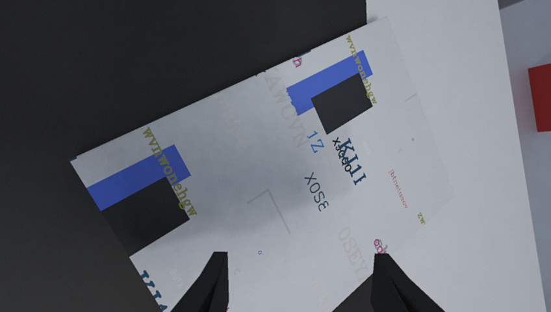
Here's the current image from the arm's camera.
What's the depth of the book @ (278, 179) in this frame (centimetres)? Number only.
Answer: 20.9
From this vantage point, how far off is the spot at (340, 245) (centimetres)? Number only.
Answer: 22.9
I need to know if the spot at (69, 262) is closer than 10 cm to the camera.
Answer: Nope.
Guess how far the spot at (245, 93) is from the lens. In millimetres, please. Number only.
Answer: 200
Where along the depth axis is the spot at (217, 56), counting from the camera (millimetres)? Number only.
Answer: 213
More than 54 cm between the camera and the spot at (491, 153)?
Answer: Nope.
